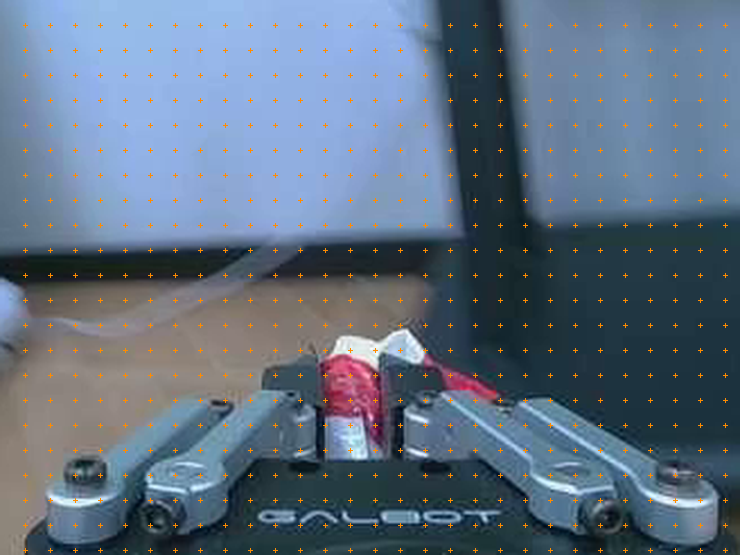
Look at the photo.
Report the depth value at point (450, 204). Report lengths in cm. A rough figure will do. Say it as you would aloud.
One hundred eight centimetres.

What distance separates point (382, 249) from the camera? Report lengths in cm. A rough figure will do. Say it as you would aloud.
One hundred thirteen centimetres.

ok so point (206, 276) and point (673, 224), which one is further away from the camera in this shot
Point (206, 276).

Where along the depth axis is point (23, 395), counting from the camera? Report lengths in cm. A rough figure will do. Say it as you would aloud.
One hundred three centimetres.

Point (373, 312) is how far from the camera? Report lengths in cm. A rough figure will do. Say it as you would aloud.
One hundred eight centimetres.

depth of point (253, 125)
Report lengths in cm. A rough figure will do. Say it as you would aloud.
One hundred eleven centimetres.

